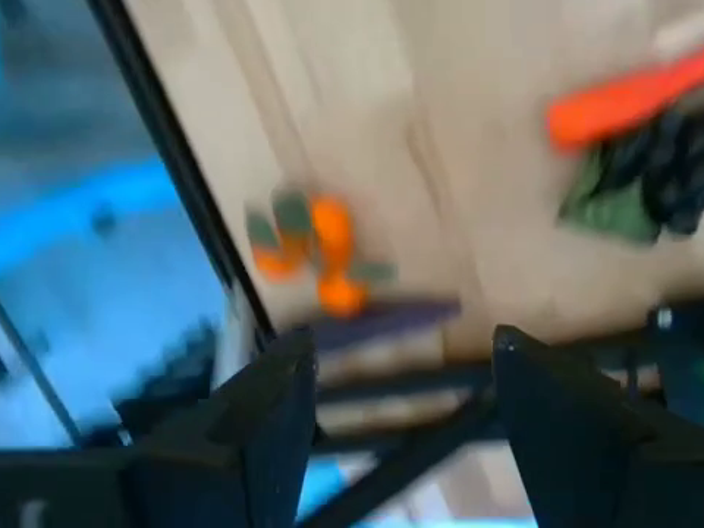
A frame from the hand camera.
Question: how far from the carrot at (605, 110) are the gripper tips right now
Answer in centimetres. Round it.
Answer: 23

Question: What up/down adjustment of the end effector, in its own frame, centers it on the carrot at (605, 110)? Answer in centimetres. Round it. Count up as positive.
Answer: 4

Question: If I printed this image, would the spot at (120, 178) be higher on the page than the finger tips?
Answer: yes

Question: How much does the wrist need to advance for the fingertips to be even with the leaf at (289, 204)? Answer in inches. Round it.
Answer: 10

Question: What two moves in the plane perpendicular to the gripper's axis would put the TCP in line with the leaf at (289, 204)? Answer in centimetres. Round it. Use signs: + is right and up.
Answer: -7, -3

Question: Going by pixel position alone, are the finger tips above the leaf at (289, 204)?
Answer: no

